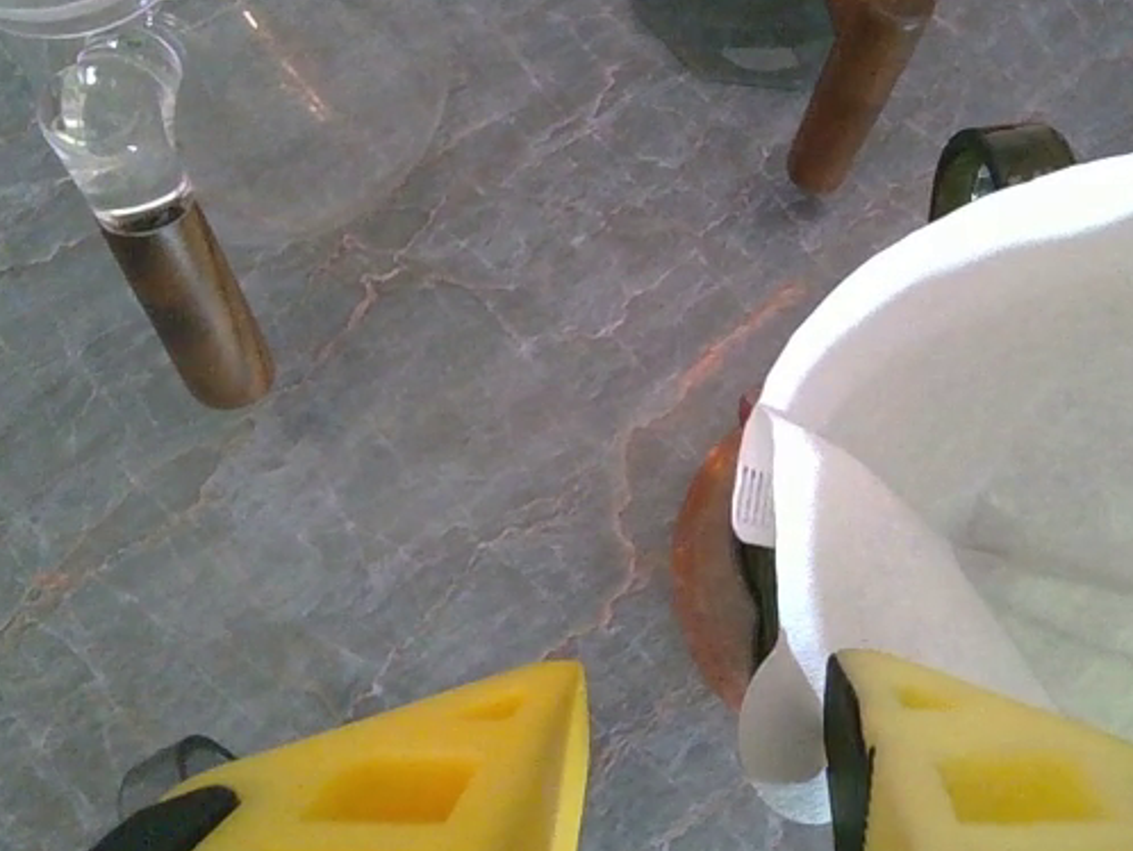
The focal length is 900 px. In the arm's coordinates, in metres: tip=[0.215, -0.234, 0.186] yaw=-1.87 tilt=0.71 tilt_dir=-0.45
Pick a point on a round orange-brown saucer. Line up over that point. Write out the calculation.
Round orange-brown saucer: pixel (695, 574)
Where the gripper would land: (637, 633)
Error right in the picture ≈ 0.017 m
Error up in the picture ≈ 0.017 m
Picture right, in the arm's axes = (cos(yaw), sin(yaw)) = (cos(-1.87), sin(-1.87)) = (-0.295, -0.956)
Picture up, in the arm's axes = (-sin(yaw), cos(yaw)) = (0.956, -0.295)
Move = error right × picture right + error up × picture up = 0.017 × (-0.295, -0.956) + 0.017 × (0.956, -0.295) = (0.011, -0.021) m
New position = tip + move = (0.215, -0.234) + (0.011, -0.021) = (0.226, -0.255) m
Distance to move = √(0.011² + (-0.021)²) = 0.024 m
Already lined up (within 0.02 m)? 0.024 ≥ 0.02, so no
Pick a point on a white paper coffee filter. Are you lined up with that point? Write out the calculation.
White paper coffee filter: pixel (1118, 410)
Where the gripper would land: (637, 633)
Error right in the picture ≈ 0.069 m
Error up in the picture ≈ 0.037 m
Picture right, in the arm's axes = (cos(yaw), sin(yaw)) = (cos(-1.87), sin(-1.87)) = (-0.295, -0.956)
Picture up, in the arm's axes = (-sin(yaw), cos(yaw)) = (0.956, -0.295)
Move = error right × picture right + error up × picture up = 0.069 × (-0.295, -0.956) + 0.037 × (0.956, -0.295) = (0.015, -0.077) m
New position = tip + move = (0.215, -0.234) + (0.015, -0.077) = (0.230, -0.311) m
Distance to move = √(0.015² + (-0.077)²) = 0.078 m
Lined up (within 0.02 m)? 0.078 ≥ 0.02, so no
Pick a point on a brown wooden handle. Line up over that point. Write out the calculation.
Brown wooden handle: pixel (192, 308)
Where the gripper would land: (637, 633)
Error right in the picture ≈ -0.107 m
Error up in the picture ≈ 0.077 m
Picture right, in the arm's axes = (cos(yaw), sin(yaw)) = (cos(-1.87), sin(-1.87)) = (-0.295, -0.956)
Picture up, in the arm's axes = (-sin(yaw), cos(yaw)) = (0.956, -0.295)
Move = error right × picture right + error up × picture up = -0.107 × (-0.295, -0.956) + 0.077 × (0.956, -0.295) = (0.105, 0.080) m
New position = tip + move = (0.215, -0.234) + (0.105, 0.080) = (0.320, -0.154) m
Distance to move = √(0.105² + 0.080²) = 0.132 m
Already lined up (within 0.02 m)? 0.132 ≥ 0.02, so no
